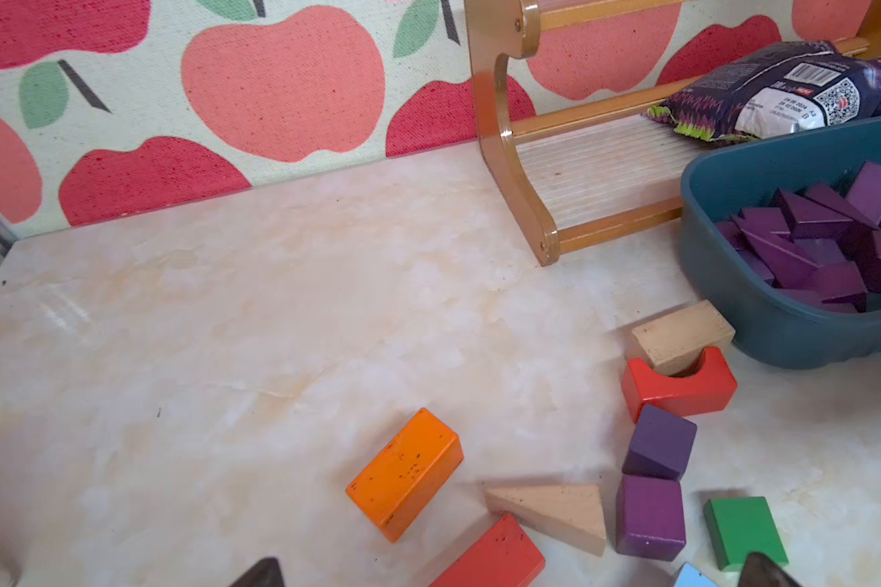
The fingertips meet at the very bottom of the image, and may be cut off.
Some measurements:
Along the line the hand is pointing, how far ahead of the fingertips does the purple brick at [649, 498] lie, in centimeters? About 9.9 cm
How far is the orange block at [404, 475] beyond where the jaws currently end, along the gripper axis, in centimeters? About 11.5 cm
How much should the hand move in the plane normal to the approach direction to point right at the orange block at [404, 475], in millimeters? Left: 54 mm and down: 88 mm
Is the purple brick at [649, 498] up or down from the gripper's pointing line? Down
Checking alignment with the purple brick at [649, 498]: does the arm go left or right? Right
